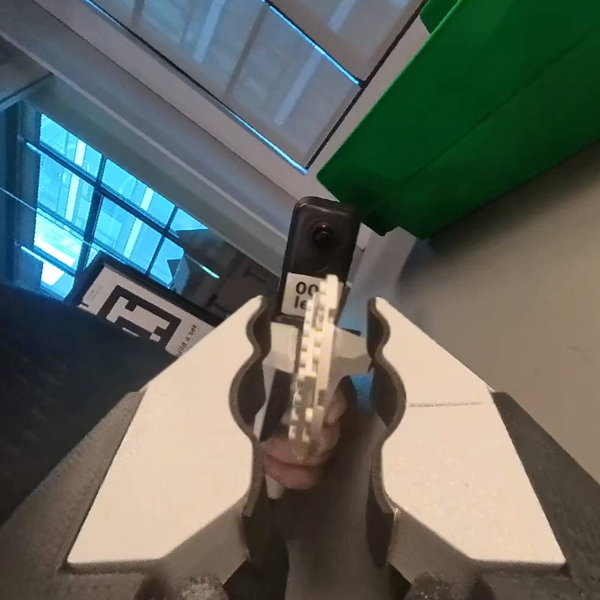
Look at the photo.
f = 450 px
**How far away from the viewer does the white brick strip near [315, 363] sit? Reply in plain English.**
Looking through the camera, the white brick strip near [315, 363] is about 12.7 cm away.

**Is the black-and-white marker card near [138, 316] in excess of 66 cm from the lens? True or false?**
true

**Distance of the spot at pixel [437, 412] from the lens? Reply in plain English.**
Along the camera's viewing axis, the spot at pixel [437, 412] is 8.6 cm out.

